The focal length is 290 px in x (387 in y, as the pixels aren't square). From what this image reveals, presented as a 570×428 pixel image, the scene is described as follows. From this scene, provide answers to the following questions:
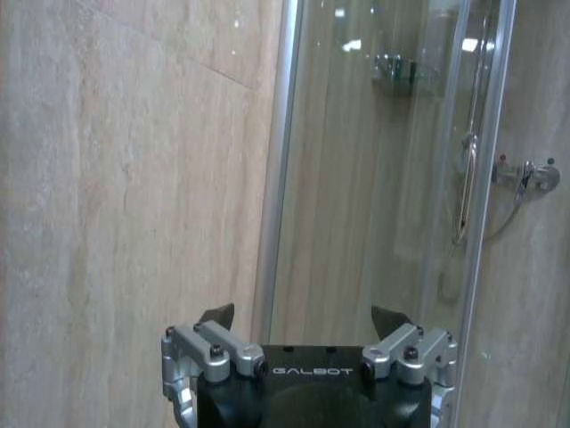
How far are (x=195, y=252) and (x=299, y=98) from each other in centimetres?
36.4

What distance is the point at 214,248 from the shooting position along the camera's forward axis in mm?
595

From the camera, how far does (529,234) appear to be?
42.82 inches

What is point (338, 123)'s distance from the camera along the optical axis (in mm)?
648

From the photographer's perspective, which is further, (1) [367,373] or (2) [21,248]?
(2) [21,248]

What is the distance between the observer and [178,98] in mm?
496

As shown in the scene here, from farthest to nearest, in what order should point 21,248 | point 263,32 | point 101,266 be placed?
point 263,32 > point 101,266 > point 21,248

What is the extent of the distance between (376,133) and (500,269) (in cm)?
87.3

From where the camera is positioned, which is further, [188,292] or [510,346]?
[510,346]

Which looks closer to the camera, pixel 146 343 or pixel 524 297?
pixel 146 343

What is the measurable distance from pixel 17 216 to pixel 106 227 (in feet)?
0.325

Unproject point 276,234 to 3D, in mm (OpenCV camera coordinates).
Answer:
(-31, 31, 700)

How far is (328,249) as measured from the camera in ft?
2.150

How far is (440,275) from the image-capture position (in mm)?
541

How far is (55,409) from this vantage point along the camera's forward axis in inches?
15.67

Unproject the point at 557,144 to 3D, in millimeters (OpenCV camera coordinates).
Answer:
(994, -202, 1067)

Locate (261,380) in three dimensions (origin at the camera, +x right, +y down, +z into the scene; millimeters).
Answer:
(-12, 51, 120)

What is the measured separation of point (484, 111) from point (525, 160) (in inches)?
32.18

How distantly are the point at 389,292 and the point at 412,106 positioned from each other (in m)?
0.282

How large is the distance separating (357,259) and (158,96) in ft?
1.461

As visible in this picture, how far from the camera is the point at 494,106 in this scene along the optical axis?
51.9 centimetres

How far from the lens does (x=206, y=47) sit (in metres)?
0.530

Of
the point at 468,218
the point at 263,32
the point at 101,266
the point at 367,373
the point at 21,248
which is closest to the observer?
the point at 367,373
